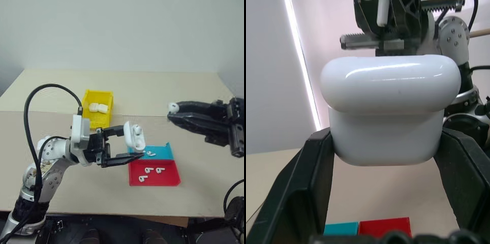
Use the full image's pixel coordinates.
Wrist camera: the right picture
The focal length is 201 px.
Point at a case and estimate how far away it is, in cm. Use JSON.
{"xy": [389, 108], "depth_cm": 7.3}
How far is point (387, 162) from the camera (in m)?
0.092
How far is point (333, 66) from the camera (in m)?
0.072
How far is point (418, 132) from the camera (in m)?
0.085
